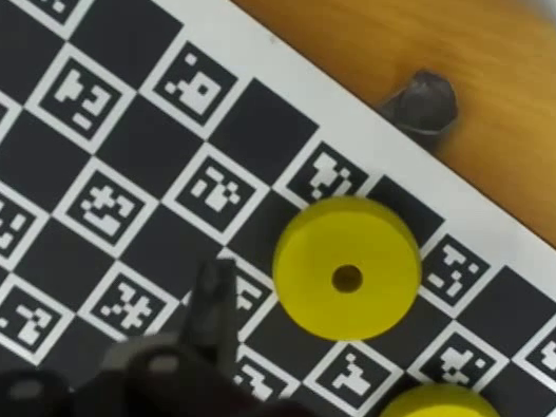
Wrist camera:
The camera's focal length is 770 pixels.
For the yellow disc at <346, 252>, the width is 36 millimeters.
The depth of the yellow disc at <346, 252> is 189 millimeters.
